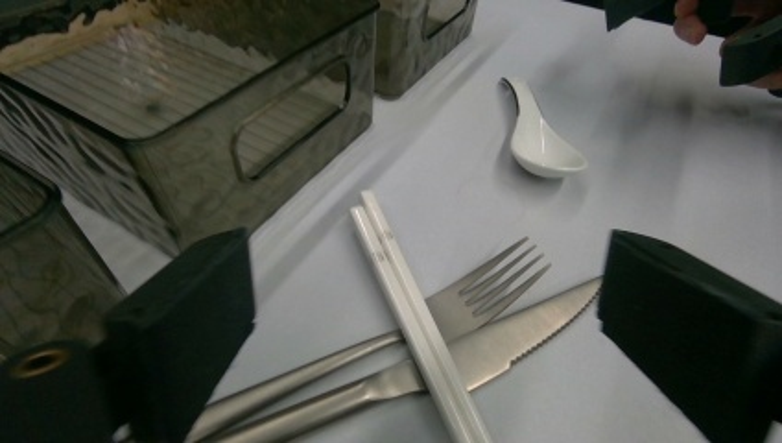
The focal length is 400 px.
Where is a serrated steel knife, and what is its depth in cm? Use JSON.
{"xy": [487, 349], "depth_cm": 16.6}
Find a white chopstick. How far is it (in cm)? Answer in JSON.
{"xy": [436, 364], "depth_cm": 16.0}
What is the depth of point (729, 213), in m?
0.232
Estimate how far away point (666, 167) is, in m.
0.257
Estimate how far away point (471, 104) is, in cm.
29.1
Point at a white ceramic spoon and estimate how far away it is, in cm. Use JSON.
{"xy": [546, 155], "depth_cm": 24.5}
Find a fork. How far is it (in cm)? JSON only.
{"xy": [473, 299], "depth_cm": 18.2}
